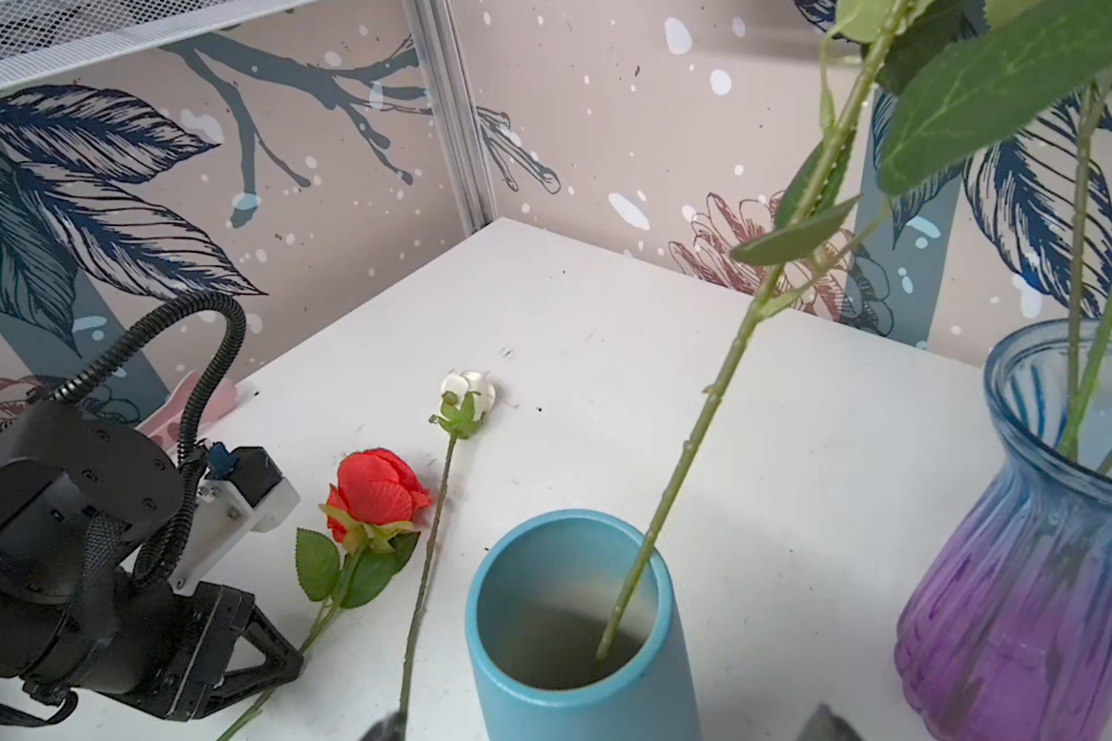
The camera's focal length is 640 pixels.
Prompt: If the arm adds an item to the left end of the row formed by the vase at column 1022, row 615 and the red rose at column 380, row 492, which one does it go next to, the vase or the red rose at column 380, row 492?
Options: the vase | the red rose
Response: the red rose

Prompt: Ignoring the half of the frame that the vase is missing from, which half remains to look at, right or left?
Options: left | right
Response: right

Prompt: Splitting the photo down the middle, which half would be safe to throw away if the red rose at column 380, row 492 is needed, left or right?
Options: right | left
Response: right

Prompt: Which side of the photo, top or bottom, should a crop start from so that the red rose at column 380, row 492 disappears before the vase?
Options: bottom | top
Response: top

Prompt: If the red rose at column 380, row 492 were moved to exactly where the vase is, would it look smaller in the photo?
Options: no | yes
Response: no

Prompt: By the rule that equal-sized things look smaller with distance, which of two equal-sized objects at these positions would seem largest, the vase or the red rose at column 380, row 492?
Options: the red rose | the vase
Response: the vase

